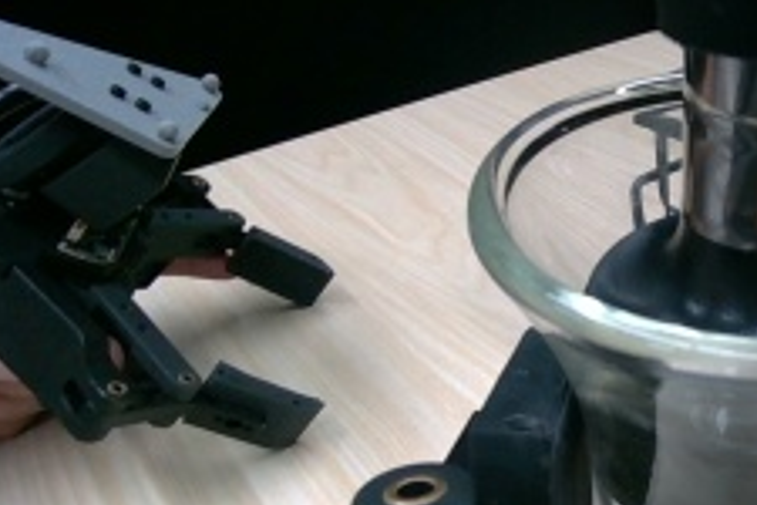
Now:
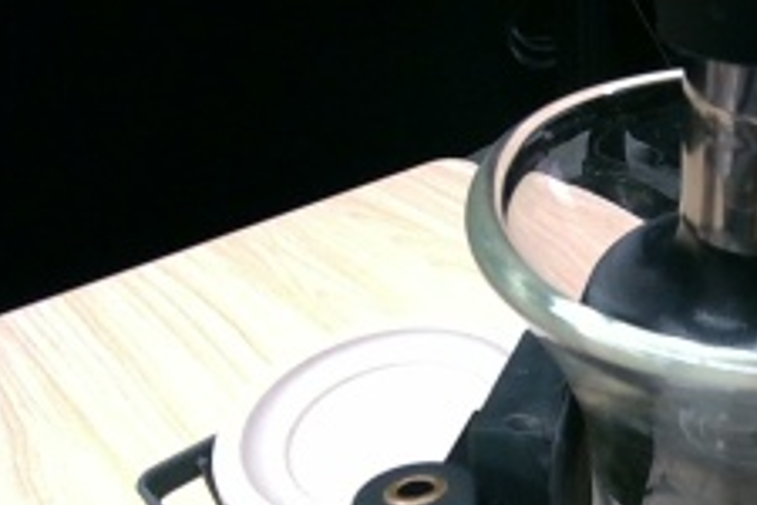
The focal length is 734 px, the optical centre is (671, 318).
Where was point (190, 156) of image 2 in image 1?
[389, 80]
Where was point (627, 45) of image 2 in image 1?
out of view
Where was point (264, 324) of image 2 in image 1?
hidden
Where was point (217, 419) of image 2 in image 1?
hidden
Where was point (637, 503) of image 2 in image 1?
on the gripper
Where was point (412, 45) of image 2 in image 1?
out of view
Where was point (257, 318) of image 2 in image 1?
hidden
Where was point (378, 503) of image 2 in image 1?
on the gripper
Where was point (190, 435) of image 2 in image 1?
hidden
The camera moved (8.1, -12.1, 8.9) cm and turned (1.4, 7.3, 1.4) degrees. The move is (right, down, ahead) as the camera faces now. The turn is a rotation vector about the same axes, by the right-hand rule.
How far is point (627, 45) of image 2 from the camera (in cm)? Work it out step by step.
Same point in image 1: out of view, so can't triangulate
Depth ≈ 165.2 cm
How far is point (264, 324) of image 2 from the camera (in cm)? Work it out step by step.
Same point in image 1: hidden, so can't triangulate
Depth ≈ 40.9 cm
